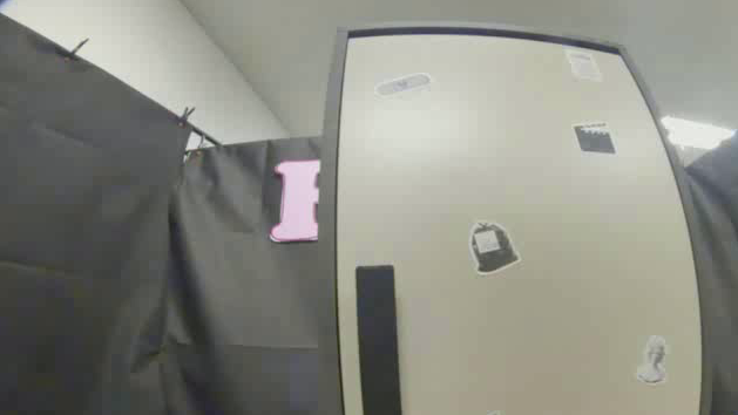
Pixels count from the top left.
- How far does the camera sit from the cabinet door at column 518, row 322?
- It's roughly 28.8 cm from the lens.
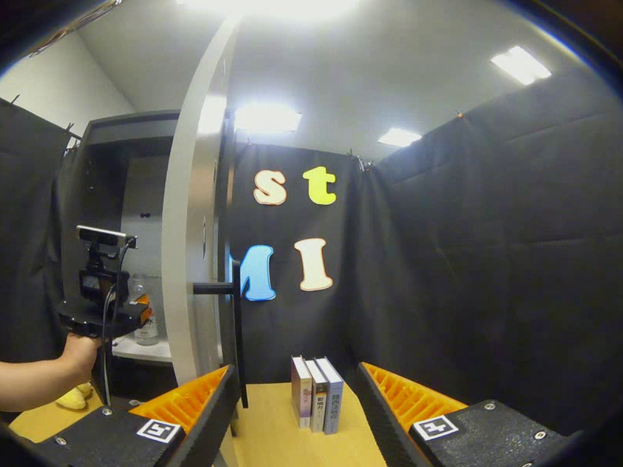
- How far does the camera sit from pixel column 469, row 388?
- It's roughly 59.1 cm from the lens.
